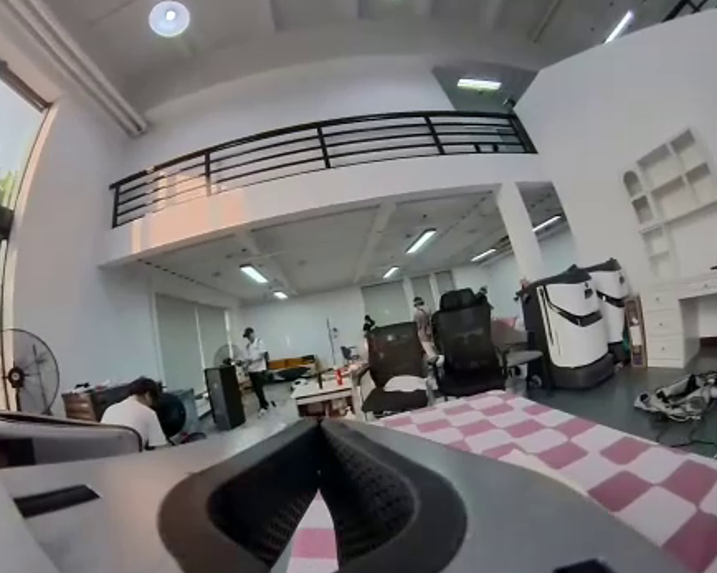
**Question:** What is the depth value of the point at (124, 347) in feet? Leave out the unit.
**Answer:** 8.1

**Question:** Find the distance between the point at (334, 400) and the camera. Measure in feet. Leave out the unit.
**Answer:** 8.4

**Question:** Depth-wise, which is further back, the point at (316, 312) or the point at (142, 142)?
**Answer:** point at (316, 312)

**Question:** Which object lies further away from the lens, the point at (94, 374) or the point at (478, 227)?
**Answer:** point at (478, 227)

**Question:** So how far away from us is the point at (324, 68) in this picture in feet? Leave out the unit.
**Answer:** 10.3

